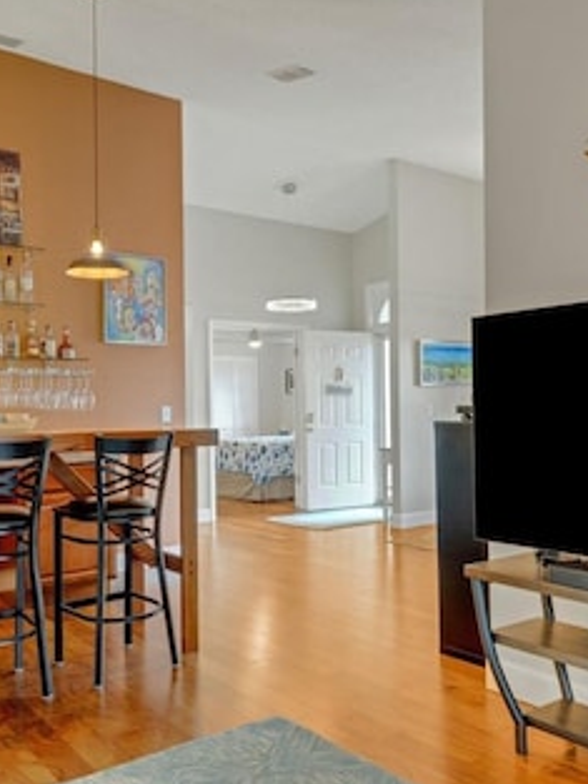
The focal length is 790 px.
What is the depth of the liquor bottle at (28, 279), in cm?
536.7
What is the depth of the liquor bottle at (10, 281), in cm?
528.9
